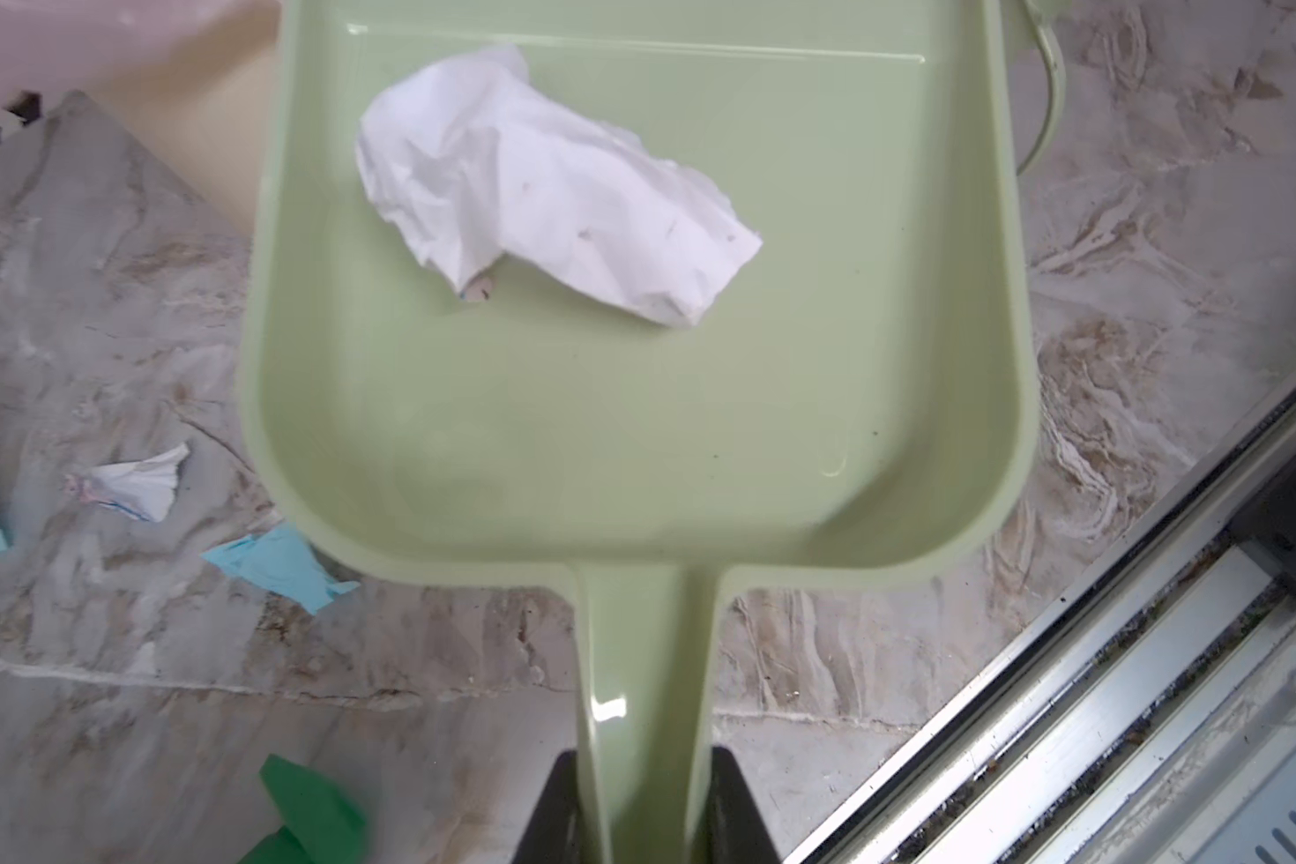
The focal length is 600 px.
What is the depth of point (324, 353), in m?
0.102
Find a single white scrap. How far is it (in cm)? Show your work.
Location: (548, 188)
Opposite edges: (378, 96), (702, 317)
Span in pixels = sqrt((702 - 378)**2 + (317 - 96)**2) = 392 px
Actual span ~ 7.1 cm
Depth = focal length * actual span / span in pixels = 600 * 7.1 / 392 = 10.9 cm
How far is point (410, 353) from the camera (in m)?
0.111
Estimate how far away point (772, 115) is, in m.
0.120
